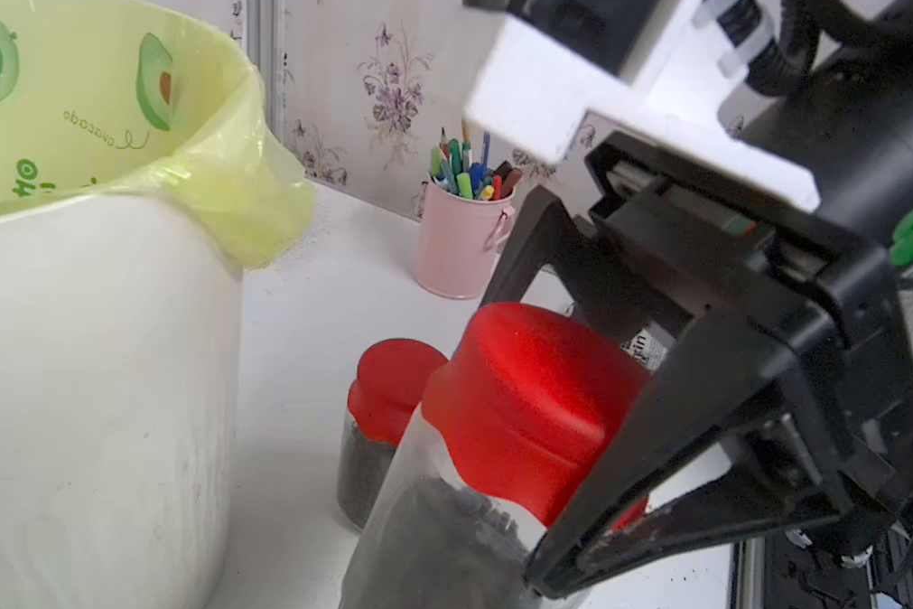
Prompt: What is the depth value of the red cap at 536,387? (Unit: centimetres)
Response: 16.0 centimetres.

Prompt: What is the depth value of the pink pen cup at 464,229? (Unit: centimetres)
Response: 63.3 centimetres.

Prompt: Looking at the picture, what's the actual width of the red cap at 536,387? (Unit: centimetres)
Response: 4.7 centimetres.

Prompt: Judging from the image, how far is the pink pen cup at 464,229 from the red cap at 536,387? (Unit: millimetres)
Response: 489 millimetres.

